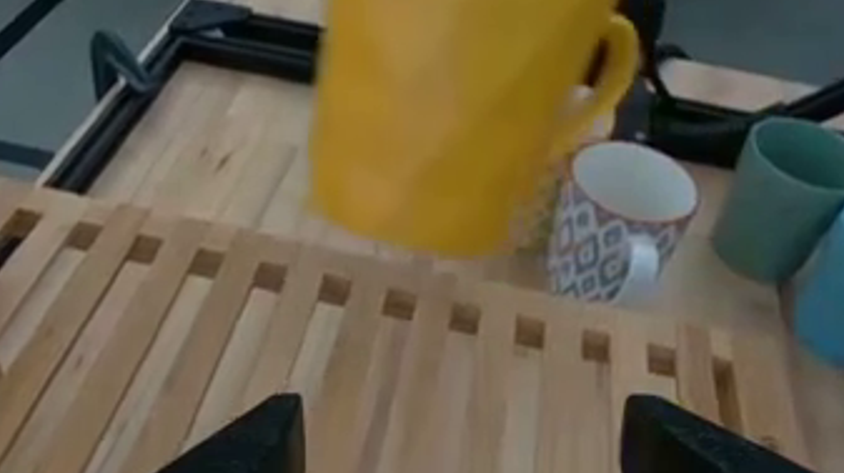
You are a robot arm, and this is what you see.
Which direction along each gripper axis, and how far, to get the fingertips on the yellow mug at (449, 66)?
0.2 cm to the right, 3.9 cm up, 13.3 cm forward

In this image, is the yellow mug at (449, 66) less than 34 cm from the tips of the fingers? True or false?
true

